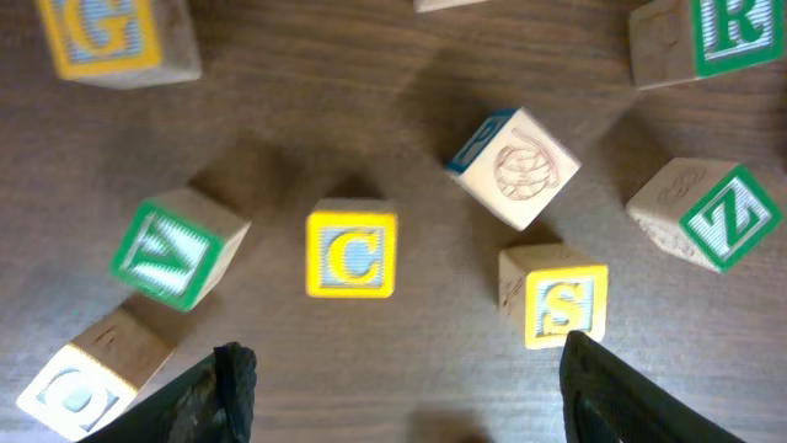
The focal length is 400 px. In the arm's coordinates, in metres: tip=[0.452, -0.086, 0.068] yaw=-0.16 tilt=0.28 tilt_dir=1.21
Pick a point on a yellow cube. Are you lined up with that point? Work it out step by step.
Yellow cube: pixel (351, 225)
Spot straight below the gripper: (383, 295)
Gap right in the image ≈ -0.011 m
Gap up in the image ≈ 0.025 m
Image right, in the arm's axes = (cos(yaw), sin(yaw)) = (cos(-0.16), sin(-0.16)) = (0.987, -0.159)
Image up, in the arm's axes = (-sin(yaw), cos(yaw)) = (0.159, 0.987)
Move = gap right * image right + gap up * image up = -0.011 * (0.987, -0.159) + 0.025 * (0.159, 0.987) = (-0.007, 0.026) m
Goal = tip + move = (0.452, -0.086) + (-0.007, 0.026) = (0.445, -0.060) m
Distance to move = sqrt((-0.007)^2 + 0.026^2) = 0.027 m
Lined up (within 0.02 m)? 0.027 >= 0.02, so no
